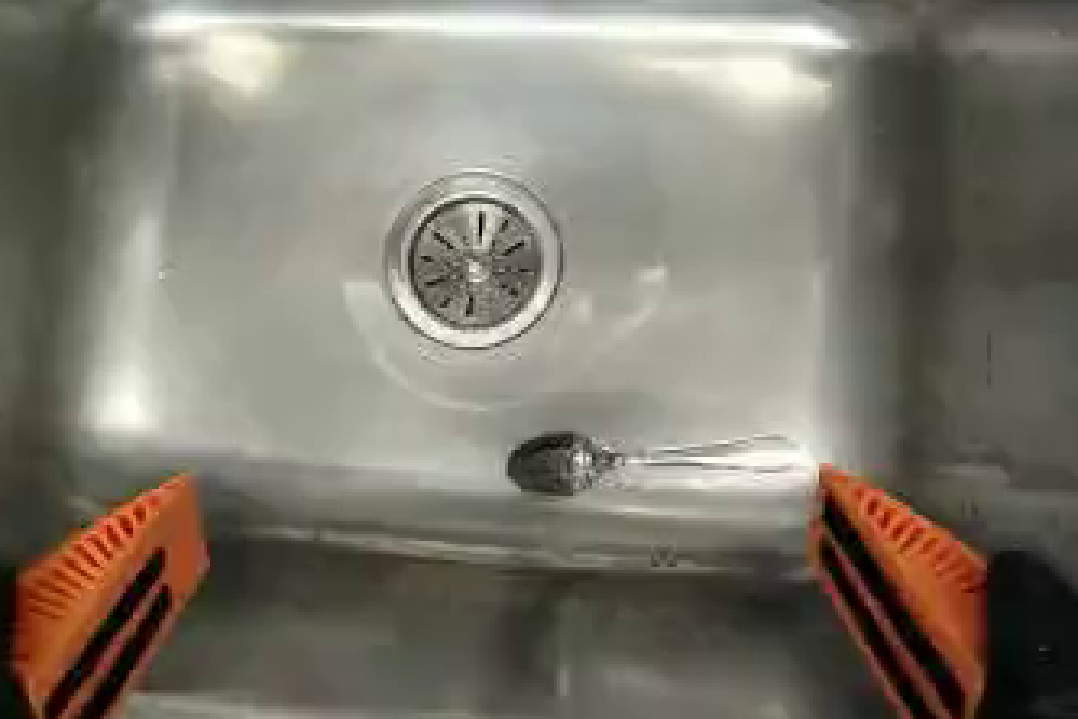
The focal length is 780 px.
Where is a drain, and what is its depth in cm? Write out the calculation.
Position in the image: (474, 263)
Endpoints: (386, 260), (558, 260)
Size in pixels = 558 - 386 = 172 px
Real size ≈ 10.6 cm
Depth = focal length * real size / size in pixels = 780 * 10.6 / 172 = 48.1 cm
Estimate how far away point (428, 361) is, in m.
0.466
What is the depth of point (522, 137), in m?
0.487
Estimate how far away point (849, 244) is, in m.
0.440
